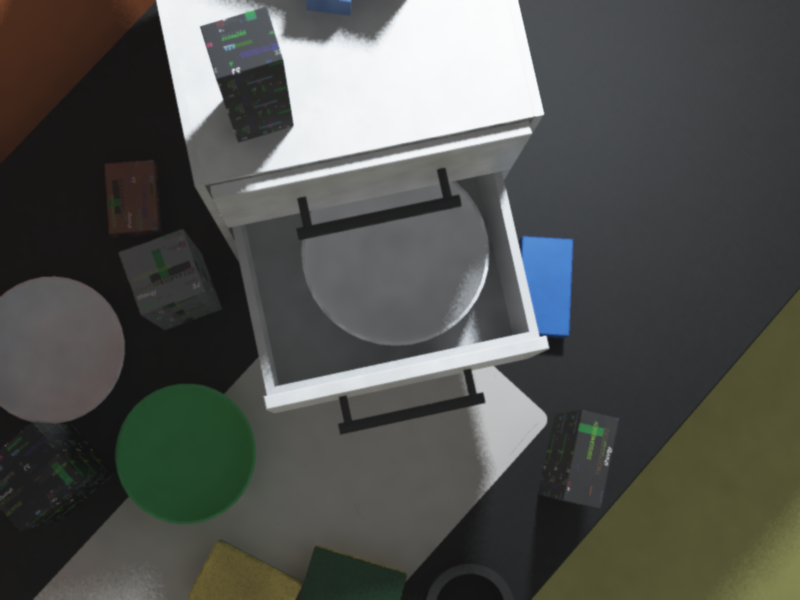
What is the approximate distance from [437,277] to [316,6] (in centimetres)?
38.3

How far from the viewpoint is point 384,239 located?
55.38 inches

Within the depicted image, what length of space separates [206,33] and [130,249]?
0.51 meters

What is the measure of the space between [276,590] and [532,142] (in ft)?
1.91

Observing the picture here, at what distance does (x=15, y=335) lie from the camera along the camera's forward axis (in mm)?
1547

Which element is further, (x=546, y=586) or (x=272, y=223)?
(x=546, y=586)

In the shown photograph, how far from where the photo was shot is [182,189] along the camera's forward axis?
1.58 metres

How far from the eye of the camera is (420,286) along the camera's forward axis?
4.602 feet

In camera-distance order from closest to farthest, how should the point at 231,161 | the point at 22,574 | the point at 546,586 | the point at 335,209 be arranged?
the point at 231,161 → the point at 335,209 → the point at 22,574 → the point at 546,586

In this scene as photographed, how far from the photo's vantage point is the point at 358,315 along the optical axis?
1379mm

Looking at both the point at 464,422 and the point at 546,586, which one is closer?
the point at 464,422

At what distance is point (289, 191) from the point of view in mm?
1139

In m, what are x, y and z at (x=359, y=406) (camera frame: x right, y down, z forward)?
(-0.045, 0.120, 1.558)

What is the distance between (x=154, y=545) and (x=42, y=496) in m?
0.23

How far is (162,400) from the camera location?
1526 millimetres

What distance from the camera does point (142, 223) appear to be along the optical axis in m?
1.54

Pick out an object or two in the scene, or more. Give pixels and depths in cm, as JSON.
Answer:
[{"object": "box", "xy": [249, 73], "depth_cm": 91.8}]

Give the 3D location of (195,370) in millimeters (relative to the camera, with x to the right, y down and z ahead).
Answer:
(-230, 79, 1556)
